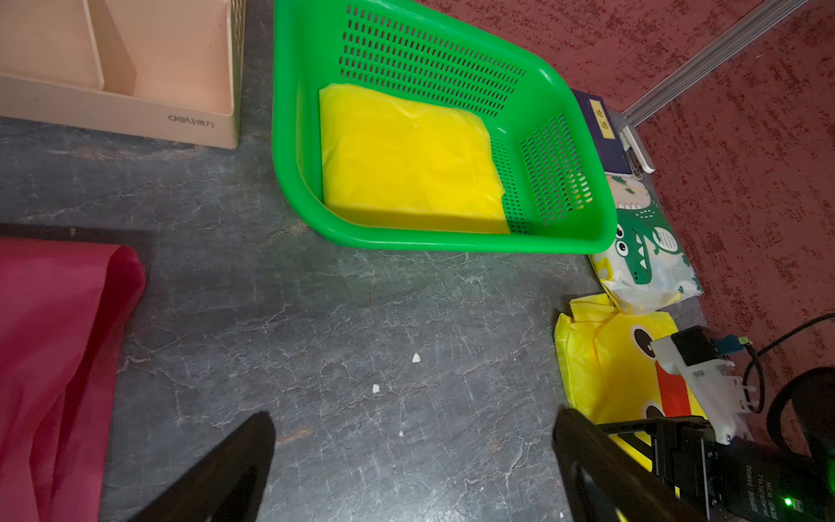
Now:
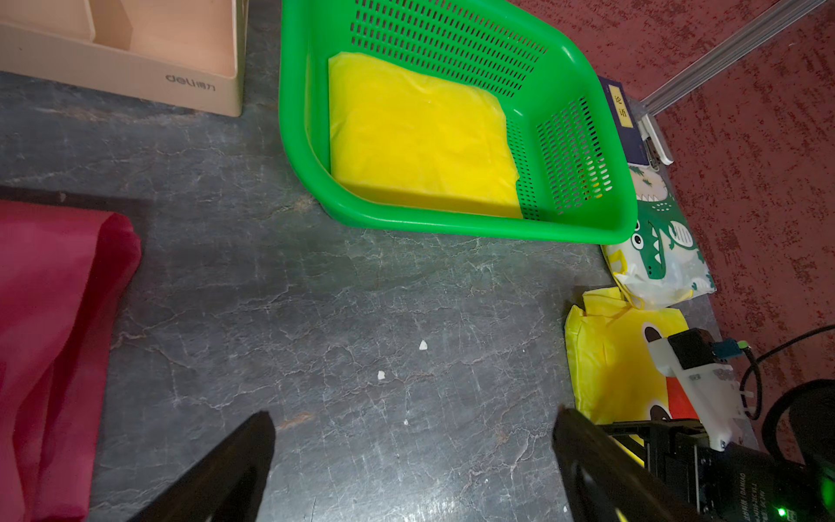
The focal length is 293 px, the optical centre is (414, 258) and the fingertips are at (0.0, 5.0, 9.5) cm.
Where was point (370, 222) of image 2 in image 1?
[359, 244]
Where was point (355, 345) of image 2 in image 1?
[350, 360]
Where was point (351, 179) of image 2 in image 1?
[342, 203]
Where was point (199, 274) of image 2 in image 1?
[200, 298]
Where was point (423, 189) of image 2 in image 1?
[411, 208]
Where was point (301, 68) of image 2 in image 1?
[292, 106]
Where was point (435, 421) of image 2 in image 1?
[430, 431]
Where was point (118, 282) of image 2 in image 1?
[124, 310]
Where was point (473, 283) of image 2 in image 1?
[464, 295]
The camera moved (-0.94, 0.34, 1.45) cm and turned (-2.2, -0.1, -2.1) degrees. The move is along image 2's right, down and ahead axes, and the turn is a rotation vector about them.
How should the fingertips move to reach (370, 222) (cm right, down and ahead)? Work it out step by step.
Same point in image 1: (359, 244)
Lens distortion: small
Corrected for the turn = (359, 244) rotated by (2.2, 0.1, 2.1) degrees = (360, 231)
Parallax in x = 360 - 370 = -10 px
Pixels from centre = 360 - 414 = -54 px
Depth = (focal length * move right - pixels from centre * move ahead) / parallax = (293 * (-0.94) - (-54) * 1.45) / (-10) = (-275.42 - (-78.3)) / (-10) = -197.12 / (-10) = 19.7 cm
Right of the camera = (x - centre x) * depth / focal length = (370 - 414) * 19.7 / 293 = -3.0 cm
Down from the camera = (y - centre y) * depth / focal length = (222 - 258) * 19.7 / 293 = -2.4 cm
From the fingertips = (right, down, depth) - fingertips = (-3.0, -2.4, 19.7) - (0.0, 5.0, 9.5) = (-3.0, -7.4, 10.2) cm
Would the fingertips close on that exact spot? no
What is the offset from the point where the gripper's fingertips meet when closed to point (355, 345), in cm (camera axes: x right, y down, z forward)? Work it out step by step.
Same point in image 1: (350, 360)
Lens distortion: small
Corrected for the turn = (350, 360) rotated by (2.2, 0.1, 2.1) degrees = (348, 345)
Parallax in x = 348 - 355 = -7 px, too small to triangulate
Depth ≈ 25.8 cm
Right of the camera ≈ -5.2 cm
Down from the camera ≈ 7.1 cm
From the fingertips = (right, down, depth) - fingertips = (-5.2, 7.1, 25.8) - (0.0, 5.0, 9.5) = (-5.2, 2.1, 16.3) cm
Would the fingertips close on that exact spot? no
